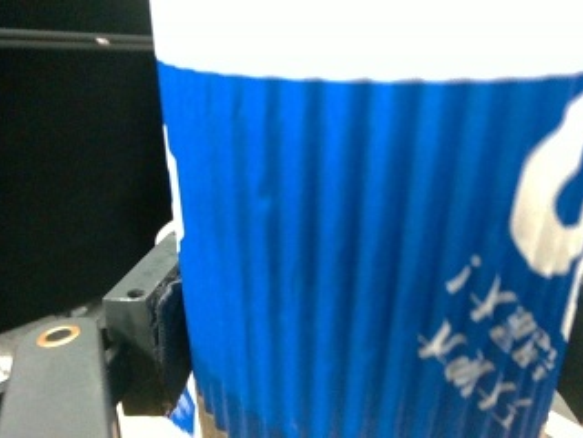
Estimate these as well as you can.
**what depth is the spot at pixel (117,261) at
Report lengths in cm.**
143.4 centimeters

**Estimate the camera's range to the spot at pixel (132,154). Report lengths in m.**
1.346 meters

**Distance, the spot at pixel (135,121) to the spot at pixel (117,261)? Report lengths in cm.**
49.2 centimeters

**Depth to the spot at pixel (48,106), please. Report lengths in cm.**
115.5 centimeters

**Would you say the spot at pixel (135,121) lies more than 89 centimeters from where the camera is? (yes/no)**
yes

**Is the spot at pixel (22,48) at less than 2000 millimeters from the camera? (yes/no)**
yes

